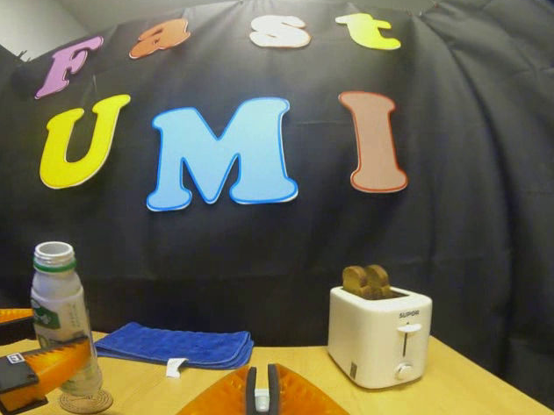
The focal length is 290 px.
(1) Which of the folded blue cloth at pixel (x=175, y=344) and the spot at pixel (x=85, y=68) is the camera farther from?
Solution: The spot at pixel (x=85, y=68).
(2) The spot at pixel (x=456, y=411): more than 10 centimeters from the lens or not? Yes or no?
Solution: yes
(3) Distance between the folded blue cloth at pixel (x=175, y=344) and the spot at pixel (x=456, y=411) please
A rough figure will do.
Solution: Roughly 56 centimeters.
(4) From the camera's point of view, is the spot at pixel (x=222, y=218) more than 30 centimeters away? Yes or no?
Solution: yes
